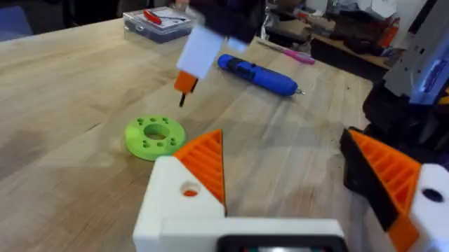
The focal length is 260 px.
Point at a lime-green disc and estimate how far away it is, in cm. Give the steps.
Location: (155, 133)
Edges: (125, 138), (185, 138)
Span in the image = 185 - 125 = 60 px
Physical span ~ 8.5 cm
Distance from the camera = focal length * physical span / span in the image = 260 * 8.5 / 60 = 36.8 cm
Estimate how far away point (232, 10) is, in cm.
23.2
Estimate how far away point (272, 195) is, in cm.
36.7
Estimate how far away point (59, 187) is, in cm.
29.9
